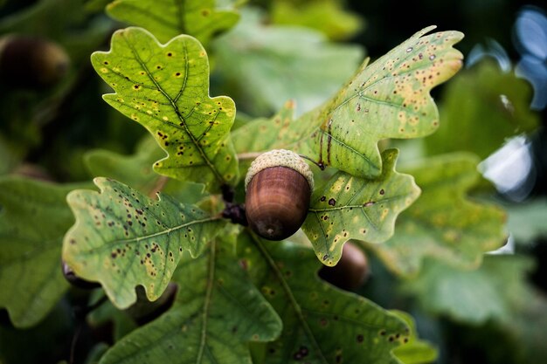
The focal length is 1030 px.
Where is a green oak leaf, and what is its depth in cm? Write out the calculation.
Pixel: (372, 107)
Opposite edges: (276, 147), (460, 53)
Size in pixels = √((460 - 276)² + (147 - 53)²) = 207 px
Actual size ≈ 5.4 cm
Depth = focal length × actual size / size in pixels = 1030 × 5.4 / 207 = 26.9 cm
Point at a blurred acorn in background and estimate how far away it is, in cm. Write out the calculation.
Pixel: (348, 269)
Opposite edges: (330, 283), (364, 254)
Size in pixels = √((364 - 330)² + (283 - 254)²) = 45 px
Actual size ≈ 1.5 cm
Depth = focal length × actual size / size in pixels = 1030 × 1.5 / 45 = 34.3 cm
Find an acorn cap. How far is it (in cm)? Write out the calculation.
Pixel: (280, 161)
Opposite edges: (251, 163), (308, 166)
Size in pixels = √((308 - 251)² + (166 - 163)²) = 57 px
Actual size ≈ 1.6 cm
Depth = focal length × actual size / size in pixels = 1030 × 1.6 / 57 = 28.9 cm
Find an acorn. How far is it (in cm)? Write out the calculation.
Pixel: (278, 194)
Opposite edges: (271, 239), (284, 150)
Size in pixels = √((284 - 271)² + (239 - 150)²) = 90 px
Actual size ≈ 2.3 cm
Depth = focal length × actual size / size in pixels = 1030 × 2.3 / 90 = 26.3 cm
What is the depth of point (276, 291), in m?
0.315
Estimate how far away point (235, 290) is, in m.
0.305
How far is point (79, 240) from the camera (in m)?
0.243
